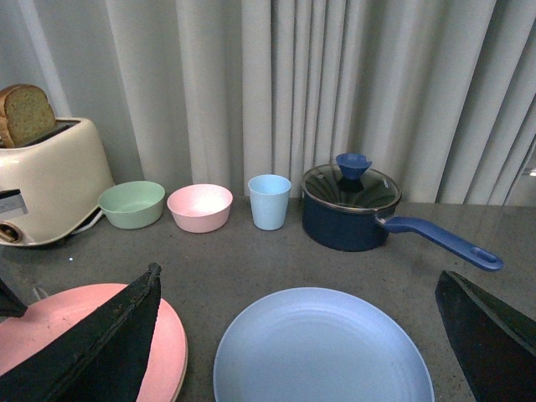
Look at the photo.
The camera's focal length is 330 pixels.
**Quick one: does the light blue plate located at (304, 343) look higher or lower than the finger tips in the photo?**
Lower.

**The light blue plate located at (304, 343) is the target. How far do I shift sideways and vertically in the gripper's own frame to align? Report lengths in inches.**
Right 1.3 in, down 10.6 in.

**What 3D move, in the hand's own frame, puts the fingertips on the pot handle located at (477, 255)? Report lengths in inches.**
Right 9.8 in, down 7.4 in, forward 9.7 in.

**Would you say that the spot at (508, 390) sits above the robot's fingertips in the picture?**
No.

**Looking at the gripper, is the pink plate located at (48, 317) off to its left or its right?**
Left.

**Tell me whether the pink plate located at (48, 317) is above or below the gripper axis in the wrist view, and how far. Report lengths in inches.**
Down 9.6 in.

